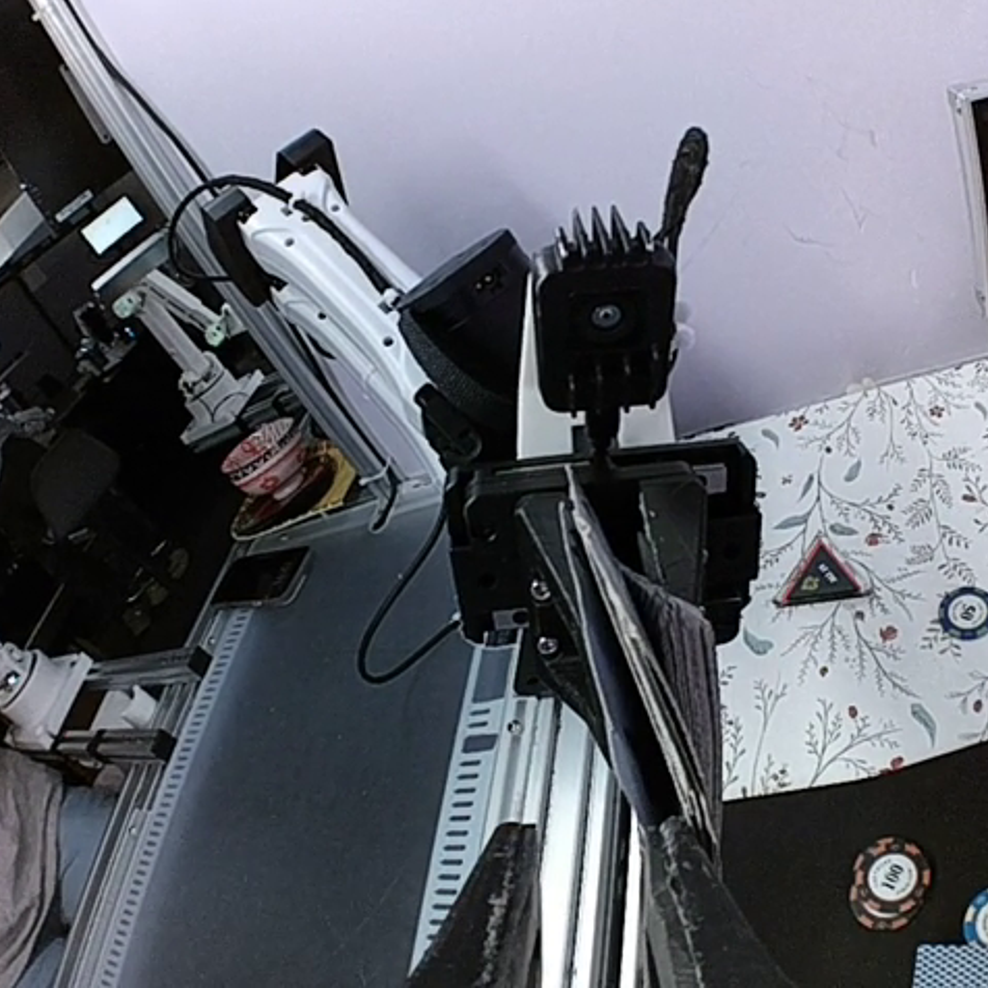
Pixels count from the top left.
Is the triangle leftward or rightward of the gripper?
right
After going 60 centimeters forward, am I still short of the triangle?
nope
